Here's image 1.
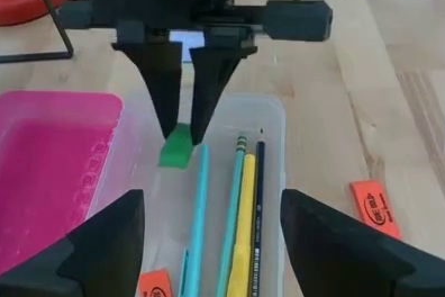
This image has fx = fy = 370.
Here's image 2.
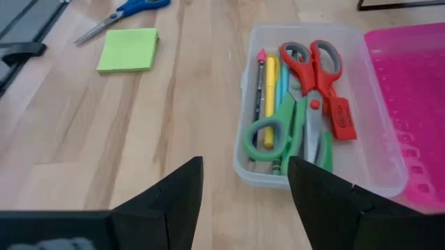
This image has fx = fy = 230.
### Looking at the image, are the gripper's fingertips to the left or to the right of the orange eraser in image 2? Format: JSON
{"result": "left"}

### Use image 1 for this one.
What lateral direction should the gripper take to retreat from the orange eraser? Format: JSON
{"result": "right"}

